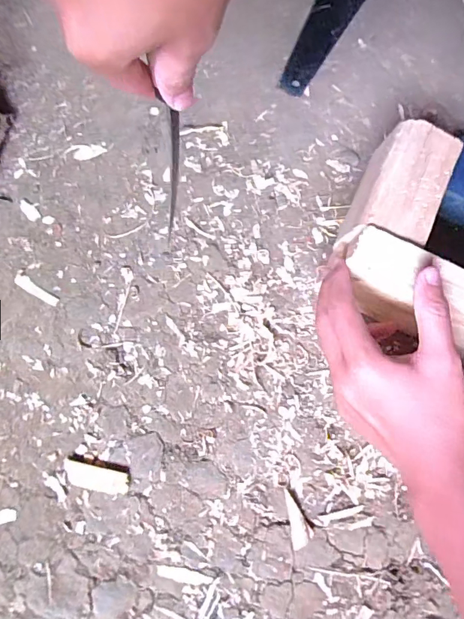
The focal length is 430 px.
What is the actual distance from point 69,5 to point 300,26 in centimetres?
39.2

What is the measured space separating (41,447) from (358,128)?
45.6 cm

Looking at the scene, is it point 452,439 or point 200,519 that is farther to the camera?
point 200,519

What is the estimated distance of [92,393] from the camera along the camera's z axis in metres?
0.40

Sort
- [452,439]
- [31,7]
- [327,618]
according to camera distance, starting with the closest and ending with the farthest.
[452,439]
[327,618]
[31,7]

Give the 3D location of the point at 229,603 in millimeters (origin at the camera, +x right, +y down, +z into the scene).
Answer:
(-2, 249, 368)

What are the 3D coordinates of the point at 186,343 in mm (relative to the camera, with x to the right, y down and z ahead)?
(-44, 33, 412)

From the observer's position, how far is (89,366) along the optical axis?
40.8 cm

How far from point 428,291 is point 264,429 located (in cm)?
19.3

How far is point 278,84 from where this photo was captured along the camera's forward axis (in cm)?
47.4

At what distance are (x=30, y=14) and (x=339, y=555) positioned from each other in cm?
66.7

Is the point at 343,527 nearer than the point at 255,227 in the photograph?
Yes

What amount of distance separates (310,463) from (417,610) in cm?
15.3

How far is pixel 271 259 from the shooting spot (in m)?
0.43

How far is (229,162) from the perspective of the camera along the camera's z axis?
1.493 feet

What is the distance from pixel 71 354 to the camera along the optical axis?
1.346ft

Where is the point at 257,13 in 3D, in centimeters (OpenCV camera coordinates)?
(2.9, -33.2, 48.5)

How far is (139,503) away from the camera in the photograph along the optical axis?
380 millimetres

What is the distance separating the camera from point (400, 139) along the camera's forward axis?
0.35 metres

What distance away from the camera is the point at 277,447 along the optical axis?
15.60 inches

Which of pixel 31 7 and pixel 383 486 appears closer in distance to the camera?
pixel 383 486

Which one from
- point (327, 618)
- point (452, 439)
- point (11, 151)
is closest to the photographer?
point (452, 439)

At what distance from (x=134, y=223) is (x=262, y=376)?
201 millimetres
